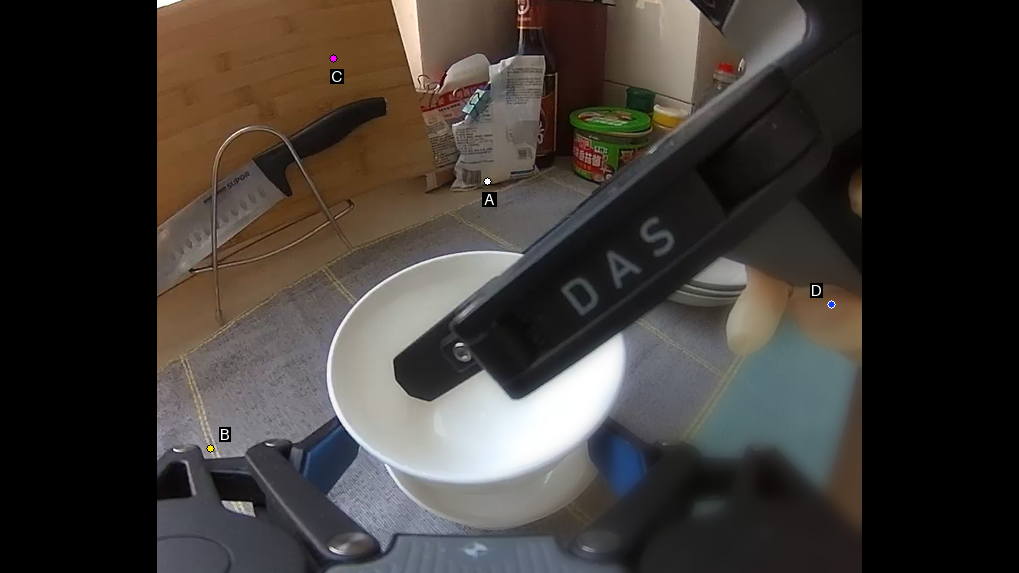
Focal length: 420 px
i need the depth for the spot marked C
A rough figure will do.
About 334 millimetres
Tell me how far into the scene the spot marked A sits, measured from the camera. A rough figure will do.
About 492 millimetres
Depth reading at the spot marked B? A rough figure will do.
About 213 millimetres
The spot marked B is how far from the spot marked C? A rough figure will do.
About 346 millimetres
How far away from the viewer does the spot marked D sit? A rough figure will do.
About 102 millimetres
